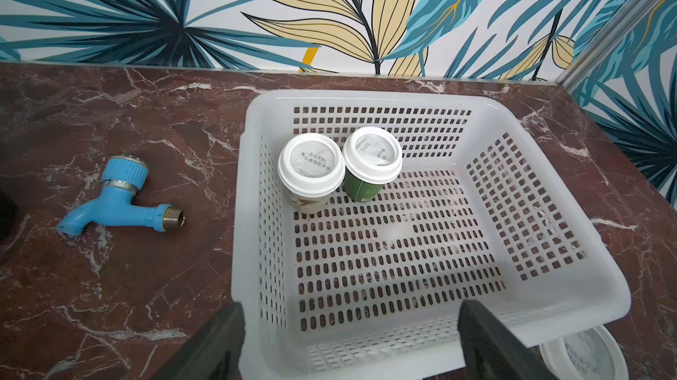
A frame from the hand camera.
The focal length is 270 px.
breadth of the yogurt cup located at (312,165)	67 mm
